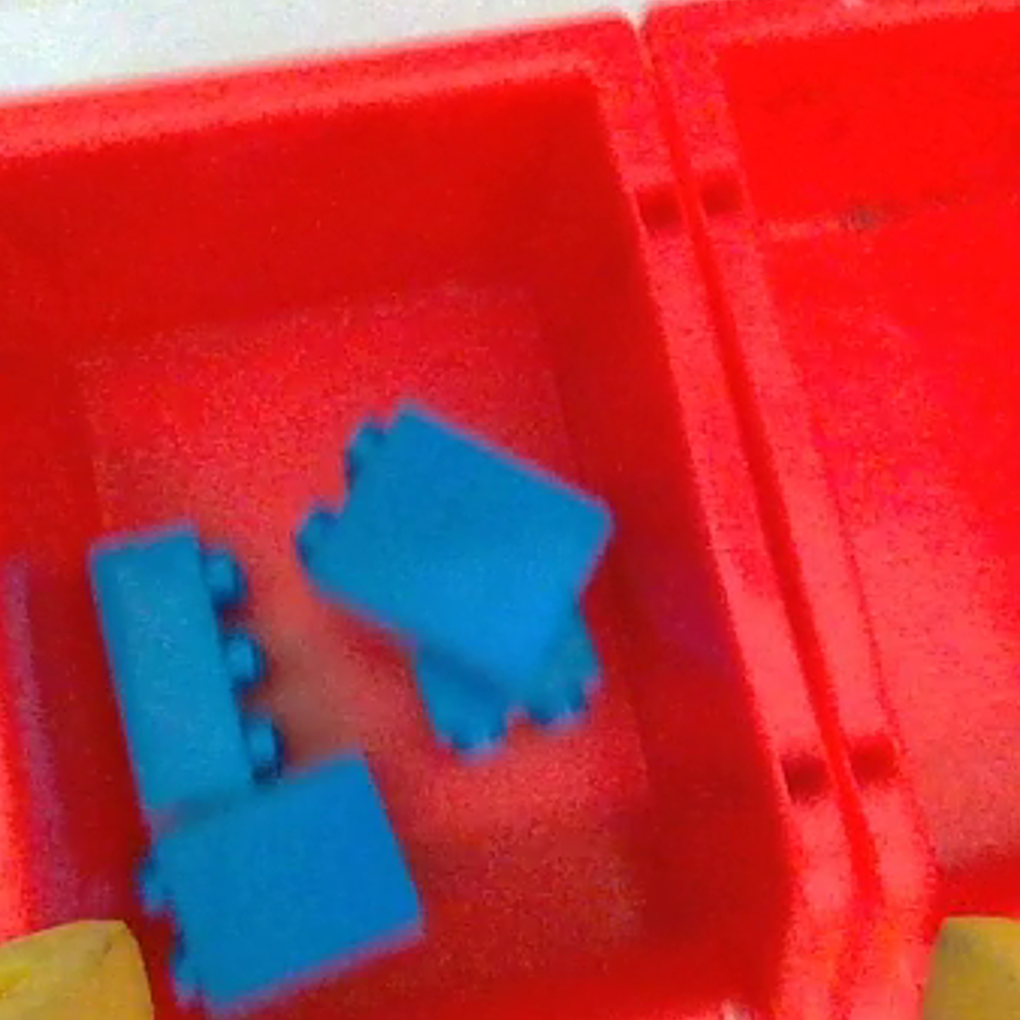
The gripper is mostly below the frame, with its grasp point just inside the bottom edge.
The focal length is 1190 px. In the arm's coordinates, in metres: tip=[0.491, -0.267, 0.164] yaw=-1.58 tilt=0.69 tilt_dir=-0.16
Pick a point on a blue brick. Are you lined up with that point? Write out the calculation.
Blue brick: pixel (167, 589)
Where the gripper would land if it went straight down: (446, 890)
Gap right in the picture ≈ -0.050 m
Gap up in the picture ≈ 0.053 m
Picture right, in the arm's axes = (cos(yaw), sin(yaw)) = (cos(-1.58), sin(-1.58)) = (-0.009, -1.000)
Picture up, in the arm's axes = (-sin(yaw), cos(yaw)) = (1.000, -0.009)
Move = gap right · picture right + gap up · picture up = -0.050 · (-0.009, -1.000) + 0.053 · (1.000, -0.009) = (0.053, 0.050) m
Target = tip + move = (0.491, -0.267) + (0.053, 0.050) = (0.544, -0.217) m
Length of the move = √(0.053² + 0.050²) = 0.073 m
Lined up (within 0.02 m)? 0.073 ≥ 0.02, so no
